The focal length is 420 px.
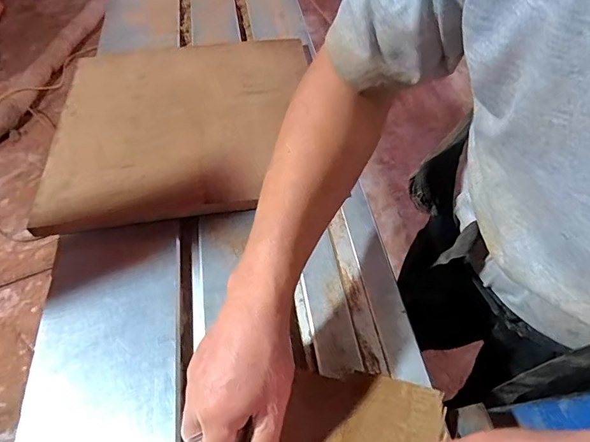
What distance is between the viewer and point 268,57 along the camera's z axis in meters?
0.68

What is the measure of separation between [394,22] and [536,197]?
157 mm

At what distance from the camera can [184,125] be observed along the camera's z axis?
22.40 inches

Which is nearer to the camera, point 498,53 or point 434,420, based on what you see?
point 498,53

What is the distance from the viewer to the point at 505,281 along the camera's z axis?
1.309 feet

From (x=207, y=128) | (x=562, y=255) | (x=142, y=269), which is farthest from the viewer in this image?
(x=207, y=128)

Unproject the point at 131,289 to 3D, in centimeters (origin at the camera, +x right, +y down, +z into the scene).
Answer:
(-17.6, 7.4, 44.8)

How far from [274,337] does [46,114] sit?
2165 millimetres

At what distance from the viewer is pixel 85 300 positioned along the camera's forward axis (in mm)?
444

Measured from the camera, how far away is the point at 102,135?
1.864 ft

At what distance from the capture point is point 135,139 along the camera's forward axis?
21.86 inches

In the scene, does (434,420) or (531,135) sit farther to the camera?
(434,420)

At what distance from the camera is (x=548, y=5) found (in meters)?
0.21

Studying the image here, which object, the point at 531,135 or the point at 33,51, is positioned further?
the point at 33,51

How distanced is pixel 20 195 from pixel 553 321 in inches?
75.59

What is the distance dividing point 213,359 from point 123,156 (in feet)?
1.11

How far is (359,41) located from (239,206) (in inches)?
9.59

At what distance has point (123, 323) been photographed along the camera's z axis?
1.399ft

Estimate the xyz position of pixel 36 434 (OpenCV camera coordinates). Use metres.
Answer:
(-0.229, 0.189, 0.369)

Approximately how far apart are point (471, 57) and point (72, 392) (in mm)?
433

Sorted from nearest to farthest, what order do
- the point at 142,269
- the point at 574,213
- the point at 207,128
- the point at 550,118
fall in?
the point at 550,118 → the point at 574,213 → the point at 142,269 → the point at 207,128

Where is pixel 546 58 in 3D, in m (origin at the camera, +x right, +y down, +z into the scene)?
(0.131, -0.084, 0.216)

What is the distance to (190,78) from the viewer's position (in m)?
0.63
